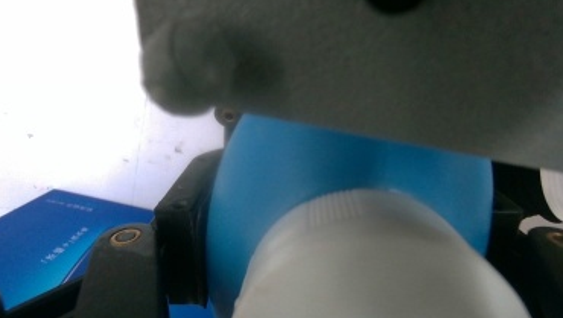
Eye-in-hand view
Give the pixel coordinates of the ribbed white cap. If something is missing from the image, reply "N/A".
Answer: (375, 265)
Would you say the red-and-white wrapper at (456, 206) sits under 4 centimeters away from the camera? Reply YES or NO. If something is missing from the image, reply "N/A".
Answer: N/A
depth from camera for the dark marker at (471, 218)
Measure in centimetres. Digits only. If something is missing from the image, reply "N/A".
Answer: N/A
